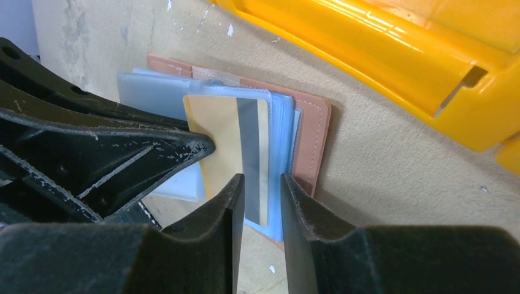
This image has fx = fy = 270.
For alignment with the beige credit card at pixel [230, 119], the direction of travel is left.
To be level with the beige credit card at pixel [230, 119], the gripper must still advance 1.2 inches.
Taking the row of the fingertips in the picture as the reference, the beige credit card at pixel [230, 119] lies above it.
